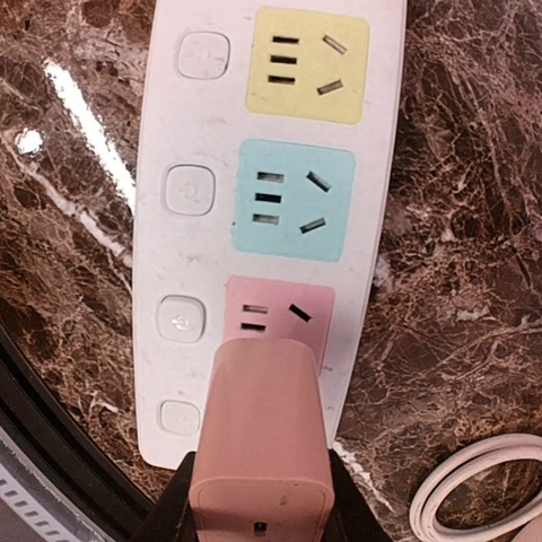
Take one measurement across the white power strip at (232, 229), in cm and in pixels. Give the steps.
Real size ≈ 7.5 cm
Opposite edges: (136, 223), (377, 240)
Apparent size = √((377 − 136)² + (240 − 223)²) = 242 px
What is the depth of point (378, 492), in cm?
18.2
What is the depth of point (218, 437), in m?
0.069
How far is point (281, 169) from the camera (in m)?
0.110
